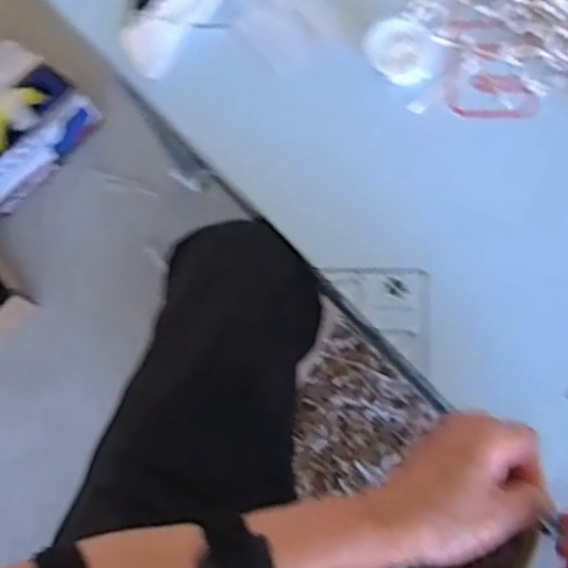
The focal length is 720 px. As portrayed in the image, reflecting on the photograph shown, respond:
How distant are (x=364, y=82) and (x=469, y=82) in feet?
0.292

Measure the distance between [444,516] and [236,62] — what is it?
0.422 meters

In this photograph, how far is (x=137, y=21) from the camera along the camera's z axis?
25.04 inches

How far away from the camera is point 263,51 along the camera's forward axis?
2.053 ft

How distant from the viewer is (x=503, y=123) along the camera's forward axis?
1.907ft

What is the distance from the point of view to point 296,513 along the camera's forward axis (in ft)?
1.231

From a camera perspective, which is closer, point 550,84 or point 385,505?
point 385,505

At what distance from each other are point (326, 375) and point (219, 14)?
0.503 metres

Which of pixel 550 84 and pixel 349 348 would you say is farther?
pixel 349 348

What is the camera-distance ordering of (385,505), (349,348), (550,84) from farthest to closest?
(349,348)
(550,84)
(385,505)

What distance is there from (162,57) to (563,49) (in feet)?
1.096

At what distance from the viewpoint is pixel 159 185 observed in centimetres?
109.5

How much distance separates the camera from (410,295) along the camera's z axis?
546 mm

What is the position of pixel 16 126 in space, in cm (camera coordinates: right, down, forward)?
(-36.1, -21.8, 103.9)

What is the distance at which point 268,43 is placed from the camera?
0.626 m

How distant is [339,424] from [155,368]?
1.490 feet

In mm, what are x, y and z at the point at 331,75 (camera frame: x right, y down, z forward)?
(43, -179, 616)

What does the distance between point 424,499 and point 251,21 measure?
1.428 ft

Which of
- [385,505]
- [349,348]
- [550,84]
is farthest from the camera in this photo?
[349,348]

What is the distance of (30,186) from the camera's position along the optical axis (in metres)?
1.122

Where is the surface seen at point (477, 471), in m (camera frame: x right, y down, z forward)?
(0.105, 0.100, 0.377)

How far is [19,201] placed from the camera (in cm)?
112.2
